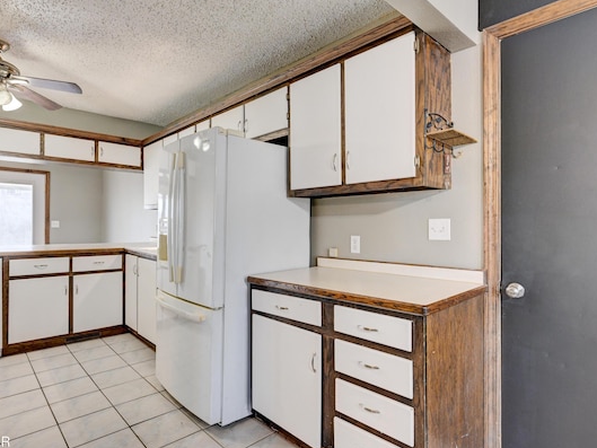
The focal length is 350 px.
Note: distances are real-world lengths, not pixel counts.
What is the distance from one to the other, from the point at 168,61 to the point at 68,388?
103 inches

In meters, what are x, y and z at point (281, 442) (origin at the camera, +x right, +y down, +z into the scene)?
(-0.09, 1.19, 1.92)

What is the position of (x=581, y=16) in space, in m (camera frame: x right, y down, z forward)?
(1.20, -0.88, 1.54)

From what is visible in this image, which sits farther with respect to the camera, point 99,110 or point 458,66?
point 99,110

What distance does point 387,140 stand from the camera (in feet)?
6.04

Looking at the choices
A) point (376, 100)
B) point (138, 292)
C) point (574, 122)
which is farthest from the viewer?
point (138, 292)

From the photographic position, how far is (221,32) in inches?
96.3

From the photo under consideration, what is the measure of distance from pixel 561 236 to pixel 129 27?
2.82 m

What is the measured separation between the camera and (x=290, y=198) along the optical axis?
2401mm

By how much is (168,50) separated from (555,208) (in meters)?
2.72

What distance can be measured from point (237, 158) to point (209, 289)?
79cm

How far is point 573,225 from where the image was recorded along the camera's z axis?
5.14ft

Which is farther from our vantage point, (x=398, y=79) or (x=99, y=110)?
(x=99, y=110)

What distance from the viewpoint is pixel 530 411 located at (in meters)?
1.68

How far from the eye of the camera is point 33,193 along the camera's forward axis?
546cm

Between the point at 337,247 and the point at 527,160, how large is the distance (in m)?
1.22

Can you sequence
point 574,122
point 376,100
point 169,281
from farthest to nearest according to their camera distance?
point 169,281 > point 376,100 > point 574,122

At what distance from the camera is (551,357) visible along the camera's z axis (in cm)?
163

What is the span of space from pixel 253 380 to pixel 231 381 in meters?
0.13

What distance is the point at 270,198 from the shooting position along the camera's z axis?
2.29 metres

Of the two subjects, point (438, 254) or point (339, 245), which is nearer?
point (438, 254)

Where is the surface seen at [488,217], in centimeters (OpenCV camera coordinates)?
(93, -3, 178)

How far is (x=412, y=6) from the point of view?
1483mm
